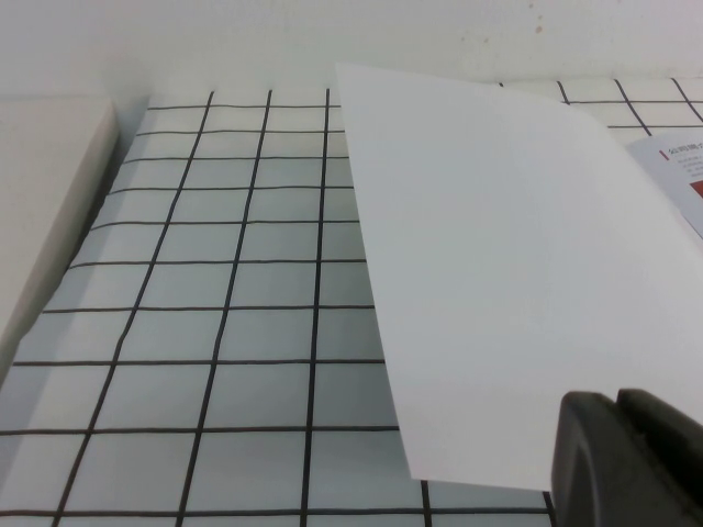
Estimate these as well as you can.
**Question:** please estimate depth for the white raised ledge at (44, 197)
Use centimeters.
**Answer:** 45.0

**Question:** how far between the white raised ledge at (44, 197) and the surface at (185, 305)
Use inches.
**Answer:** 6.1

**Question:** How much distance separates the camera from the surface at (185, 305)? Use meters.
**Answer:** 0.371

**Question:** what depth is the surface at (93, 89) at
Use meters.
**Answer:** 0.560

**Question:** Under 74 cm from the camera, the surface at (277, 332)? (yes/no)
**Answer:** yes

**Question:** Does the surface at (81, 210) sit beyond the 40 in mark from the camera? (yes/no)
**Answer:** no

